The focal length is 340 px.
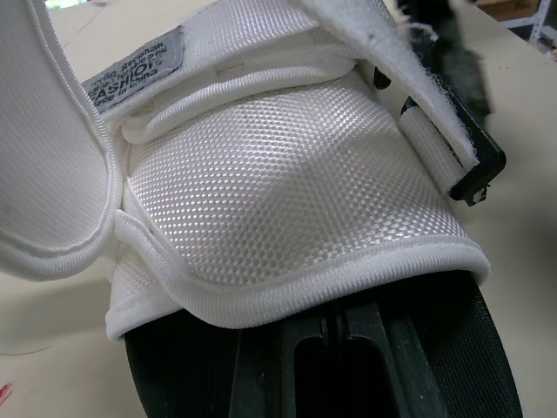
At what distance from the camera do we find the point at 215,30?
0.288 feet

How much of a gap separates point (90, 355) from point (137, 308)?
0.036 metres

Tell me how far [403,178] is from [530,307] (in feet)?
0.166

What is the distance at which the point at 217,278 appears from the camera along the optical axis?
2.54 inches

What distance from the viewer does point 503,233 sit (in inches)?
4.02

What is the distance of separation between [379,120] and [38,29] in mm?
71

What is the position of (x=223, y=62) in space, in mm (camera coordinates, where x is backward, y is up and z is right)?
(-82, 35, -14)

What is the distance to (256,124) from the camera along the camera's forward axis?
7.9 cm

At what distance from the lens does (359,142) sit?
79mm

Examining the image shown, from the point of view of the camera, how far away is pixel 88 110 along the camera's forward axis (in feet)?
0.249

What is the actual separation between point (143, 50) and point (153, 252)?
0.182ft

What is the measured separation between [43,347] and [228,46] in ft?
0.344

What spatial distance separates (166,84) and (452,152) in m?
0.072

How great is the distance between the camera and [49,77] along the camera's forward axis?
0.064m

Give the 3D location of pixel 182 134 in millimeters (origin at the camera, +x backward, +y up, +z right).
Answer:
(-85, 19, -24)

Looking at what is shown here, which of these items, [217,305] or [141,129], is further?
[141,129]

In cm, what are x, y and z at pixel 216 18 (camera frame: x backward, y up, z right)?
(-9.2, 5.1, -1.7)

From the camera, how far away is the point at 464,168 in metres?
0.073

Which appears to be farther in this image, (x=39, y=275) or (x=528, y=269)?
(x=528, y=269)

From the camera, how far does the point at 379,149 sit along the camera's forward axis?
0.259ft
